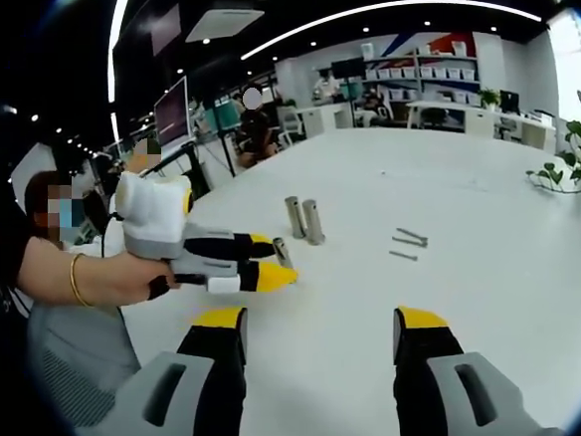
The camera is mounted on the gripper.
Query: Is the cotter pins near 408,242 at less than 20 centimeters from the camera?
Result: No.
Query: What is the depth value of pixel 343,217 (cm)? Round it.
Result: Around 35 centimeters.
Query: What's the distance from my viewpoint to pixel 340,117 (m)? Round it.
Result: Around 3.60 meters.
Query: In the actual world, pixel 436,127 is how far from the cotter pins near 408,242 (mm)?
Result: Around 3886 millimeters.
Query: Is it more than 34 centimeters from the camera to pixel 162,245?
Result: No.
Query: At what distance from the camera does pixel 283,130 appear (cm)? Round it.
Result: Around 249 centimeters.
